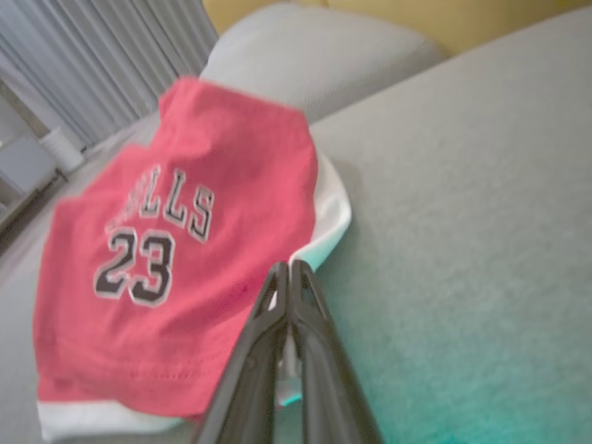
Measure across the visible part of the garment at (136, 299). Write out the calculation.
True size ≈ 20.5 cm
Opposite edges: (40, 421), (289, 108)
Apparent size = √((289 − 40)² + (421 − 108)²) = 400 px
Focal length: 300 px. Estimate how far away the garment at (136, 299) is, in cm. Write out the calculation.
Depth = focal length × true size / apparent size = 300 × 20.5 / 400 = 15.4 cm
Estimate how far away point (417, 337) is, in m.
0.112
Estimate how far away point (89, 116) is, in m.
3.126
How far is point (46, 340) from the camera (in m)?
0.144
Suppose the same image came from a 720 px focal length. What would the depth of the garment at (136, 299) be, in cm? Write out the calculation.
Depth = focal length × true size / apparent size = 720 × 20.5 / 400 = 36.9 cm
